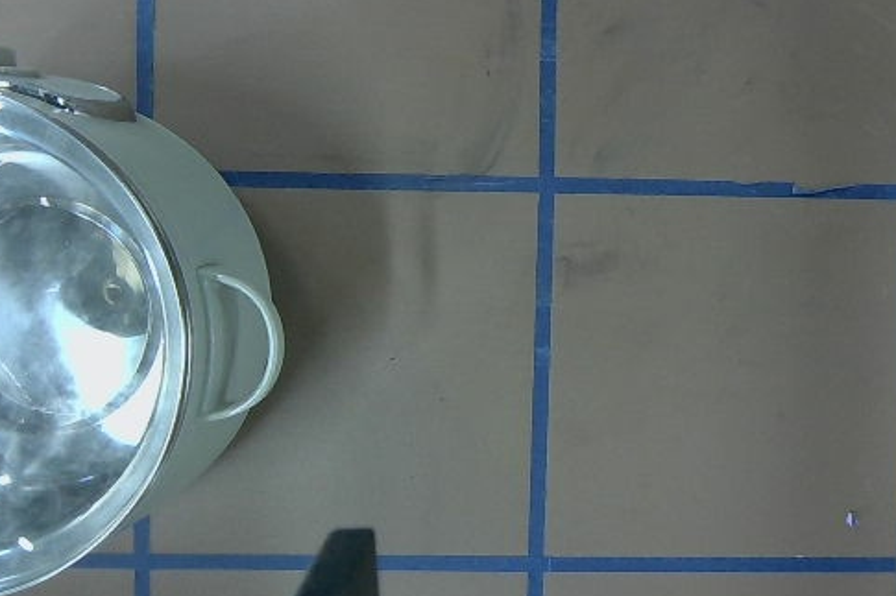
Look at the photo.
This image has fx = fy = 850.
Query: Laying a cloth over one half of the frame, left or right, which half leaves the lid at (76, 303) uncovered?
A. left
B. right
Result: B
Query: Is the lid at (76, 303) in the direction the gripper goes when it moves right in the camera image?
A. no
B. yes
Result: A
